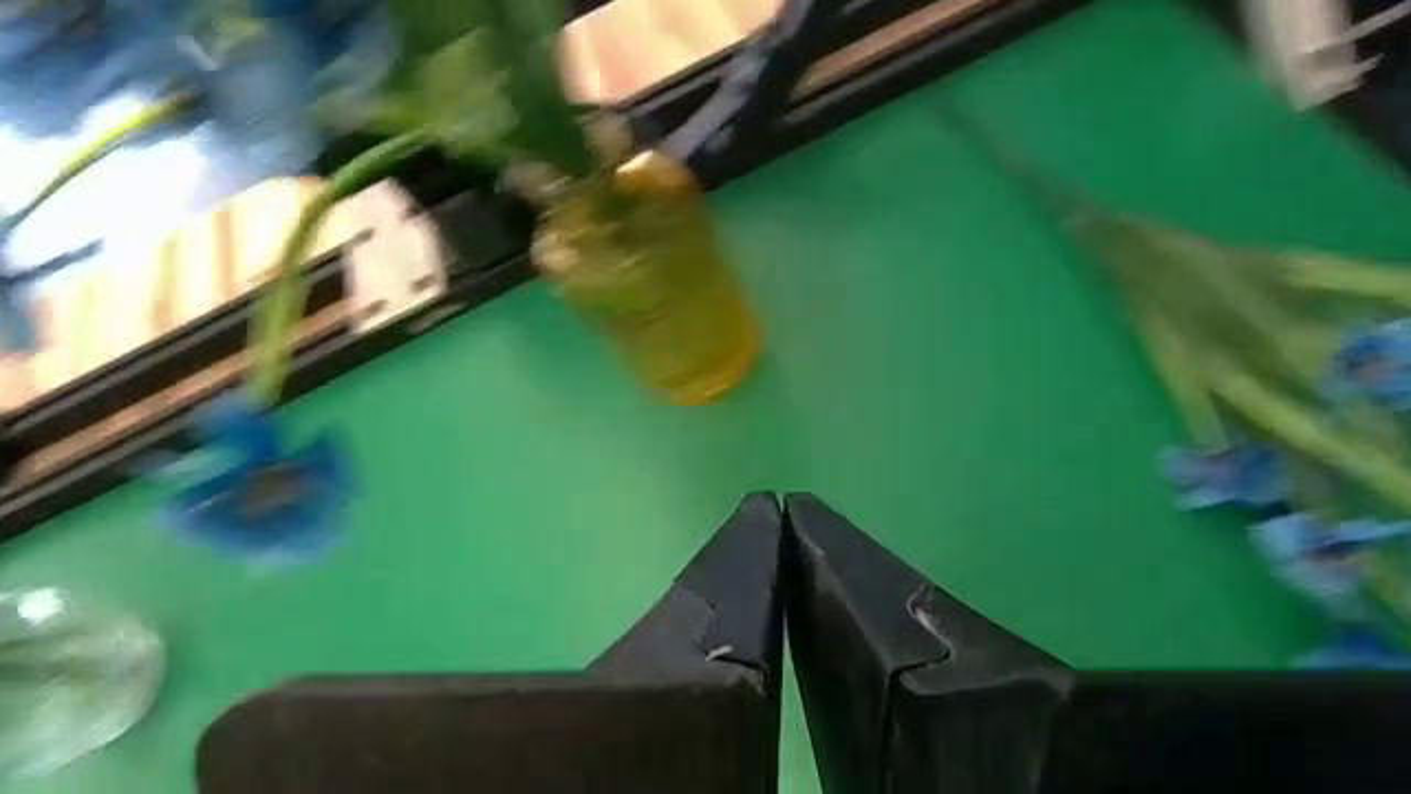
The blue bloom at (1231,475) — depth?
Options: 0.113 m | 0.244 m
0.244 m
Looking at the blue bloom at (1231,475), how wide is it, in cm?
1.9 cm.
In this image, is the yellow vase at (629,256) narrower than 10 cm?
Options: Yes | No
Yes
